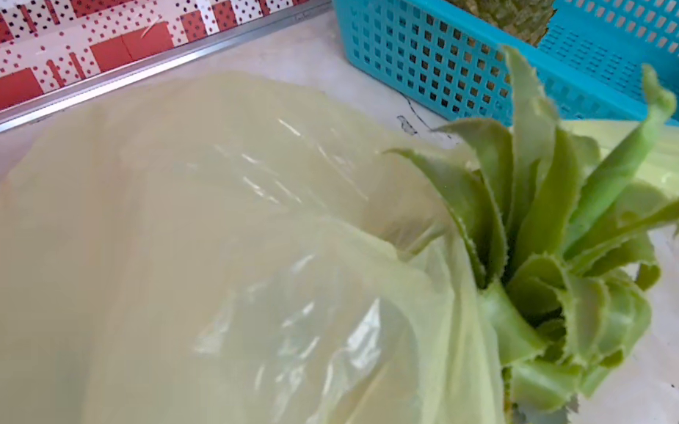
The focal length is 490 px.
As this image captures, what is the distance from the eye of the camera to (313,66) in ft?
1.473

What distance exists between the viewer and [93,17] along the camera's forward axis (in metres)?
0.438

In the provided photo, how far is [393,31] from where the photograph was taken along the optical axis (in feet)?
1.244

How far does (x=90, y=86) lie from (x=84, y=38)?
3.6cm

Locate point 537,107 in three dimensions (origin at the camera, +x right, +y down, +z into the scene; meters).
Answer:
(0.049, -0.023, 0.122)

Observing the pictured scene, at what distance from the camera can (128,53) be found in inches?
18.54

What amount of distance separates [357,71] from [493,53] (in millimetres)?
144

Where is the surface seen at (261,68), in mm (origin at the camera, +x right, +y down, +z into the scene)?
(-64, -110, 441)

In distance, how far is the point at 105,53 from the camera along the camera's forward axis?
0.459 metres

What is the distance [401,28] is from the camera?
1.225ft

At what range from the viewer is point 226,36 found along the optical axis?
494mm

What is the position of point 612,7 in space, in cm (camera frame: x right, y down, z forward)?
(26.3, -18.0, 48.7)

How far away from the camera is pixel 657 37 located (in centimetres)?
47.6

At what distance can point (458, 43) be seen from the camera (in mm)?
348
